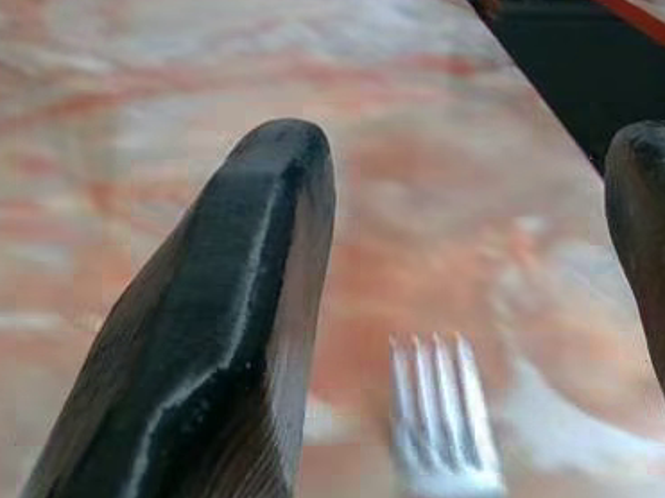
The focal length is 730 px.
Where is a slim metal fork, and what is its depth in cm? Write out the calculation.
Location: (443, 450)
Endpoints: (402, 483), (498, 460)
Size in the image = sqrt((498 - 402)**2 + (483 - 460)**2) = 99 px
True size ~ 2.4 cm
Distance = focal length * true size / size in the image = 730 * 2.4 / 99 = 17.7 cm
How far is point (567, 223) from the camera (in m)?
0.287
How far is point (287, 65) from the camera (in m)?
0.467
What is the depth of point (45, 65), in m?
0.462
